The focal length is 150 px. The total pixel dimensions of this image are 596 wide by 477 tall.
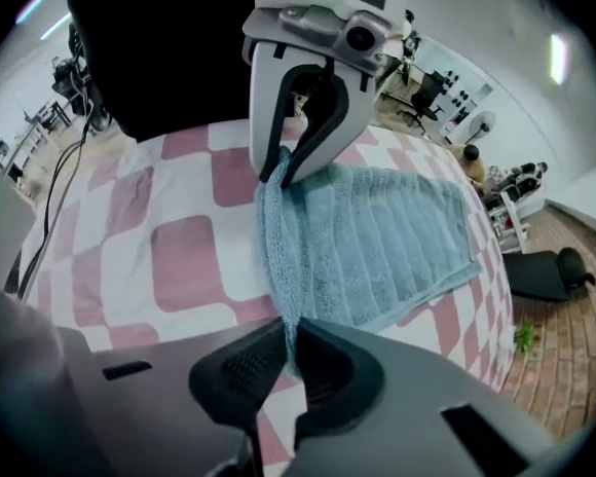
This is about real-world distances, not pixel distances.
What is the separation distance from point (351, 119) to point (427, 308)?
210 mm

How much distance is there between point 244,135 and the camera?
0.168 meters

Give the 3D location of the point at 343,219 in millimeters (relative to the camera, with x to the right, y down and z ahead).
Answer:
(45, -19, 149)

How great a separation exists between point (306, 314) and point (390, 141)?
33.5cm

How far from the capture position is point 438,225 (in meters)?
0.181

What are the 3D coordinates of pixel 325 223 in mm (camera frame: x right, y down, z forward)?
(25, -14, 142)

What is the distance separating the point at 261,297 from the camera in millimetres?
113

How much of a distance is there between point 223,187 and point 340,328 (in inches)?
6.02

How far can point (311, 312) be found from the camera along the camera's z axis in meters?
0.119

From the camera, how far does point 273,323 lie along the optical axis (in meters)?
0.094

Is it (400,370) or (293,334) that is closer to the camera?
(400,370)

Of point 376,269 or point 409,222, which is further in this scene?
point 409,222

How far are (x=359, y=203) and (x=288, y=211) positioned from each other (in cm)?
7.7

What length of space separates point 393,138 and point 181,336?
17.15 inches

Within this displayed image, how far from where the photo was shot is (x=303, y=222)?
0.139 m

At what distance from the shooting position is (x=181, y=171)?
0.134 metres

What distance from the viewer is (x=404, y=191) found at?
0.180 m

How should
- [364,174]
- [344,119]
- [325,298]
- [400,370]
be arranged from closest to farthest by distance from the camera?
[400,370] → [344,119] → [325,298] → [364,174]

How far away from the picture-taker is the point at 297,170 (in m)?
0.106

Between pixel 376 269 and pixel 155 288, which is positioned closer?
pixel 155 288

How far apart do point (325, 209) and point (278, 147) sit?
0.069 metres

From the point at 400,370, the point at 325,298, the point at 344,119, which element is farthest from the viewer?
the point at 325,298

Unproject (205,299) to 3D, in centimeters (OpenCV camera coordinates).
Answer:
(-7.1, 4.7, 10.3)
